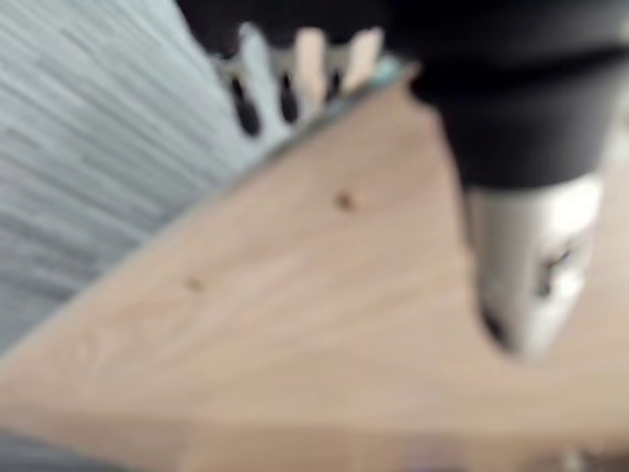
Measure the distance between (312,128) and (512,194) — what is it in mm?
63

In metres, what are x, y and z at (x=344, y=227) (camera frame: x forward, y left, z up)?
(0.128, -0.010, 0.011)

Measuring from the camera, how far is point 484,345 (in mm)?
200

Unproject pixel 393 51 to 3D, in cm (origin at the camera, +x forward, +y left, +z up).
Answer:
(6.0, -1.4, 4.0)

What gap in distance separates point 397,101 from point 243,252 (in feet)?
0.288

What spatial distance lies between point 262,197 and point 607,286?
7.36 inches

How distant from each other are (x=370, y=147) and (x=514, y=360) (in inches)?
7.54

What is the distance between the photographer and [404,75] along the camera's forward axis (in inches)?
3.47

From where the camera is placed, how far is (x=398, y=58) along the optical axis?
0.063 metres

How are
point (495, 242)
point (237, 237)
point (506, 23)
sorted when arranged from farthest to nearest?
point (237, 237), point (495, 242), point (506, 23)

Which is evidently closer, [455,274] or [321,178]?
[321,178]

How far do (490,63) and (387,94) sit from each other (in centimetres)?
4.5

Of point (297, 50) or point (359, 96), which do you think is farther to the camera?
point (297, 50)

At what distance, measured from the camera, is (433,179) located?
113 mm

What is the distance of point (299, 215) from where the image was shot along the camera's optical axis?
0.125 m

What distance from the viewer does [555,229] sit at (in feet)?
0.224

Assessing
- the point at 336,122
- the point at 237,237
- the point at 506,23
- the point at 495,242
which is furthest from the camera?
the point at 237,237

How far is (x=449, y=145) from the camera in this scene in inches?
2.64

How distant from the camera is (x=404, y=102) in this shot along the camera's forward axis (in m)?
0.096

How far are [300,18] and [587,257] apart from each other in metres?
0.166

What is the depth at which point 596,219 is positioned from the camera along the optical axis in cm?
13.6

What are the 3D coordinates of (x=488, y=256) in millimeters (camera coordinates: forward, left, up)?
(80, -44, 0)

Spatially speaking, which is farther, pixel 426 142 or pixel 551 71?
pixel 426 142
